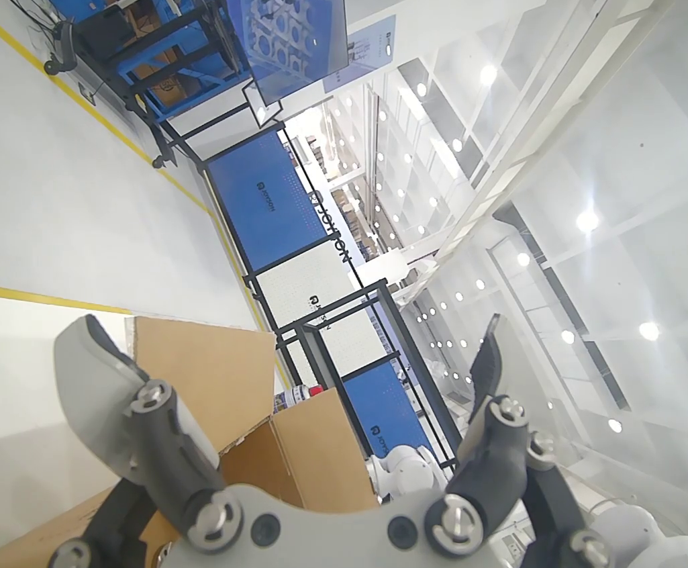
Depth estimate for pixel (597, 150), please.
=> 479.6cm.
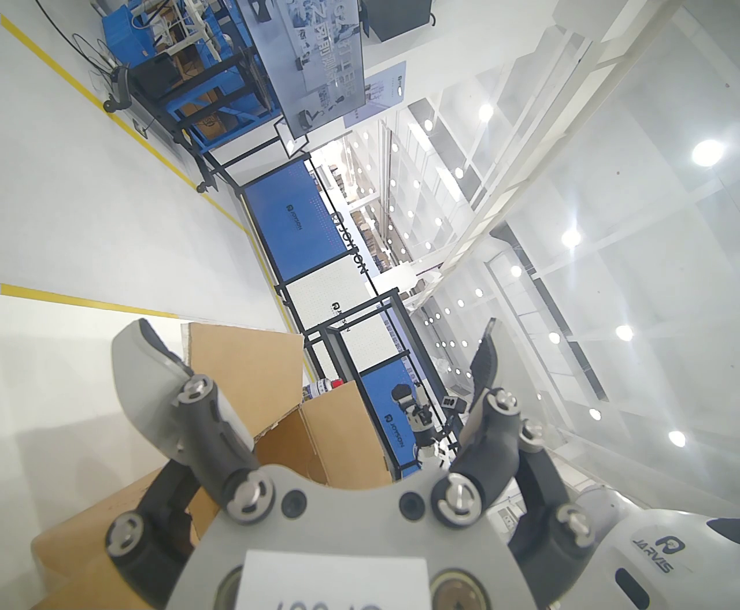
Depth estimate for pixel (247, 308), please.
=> 249.5cm.
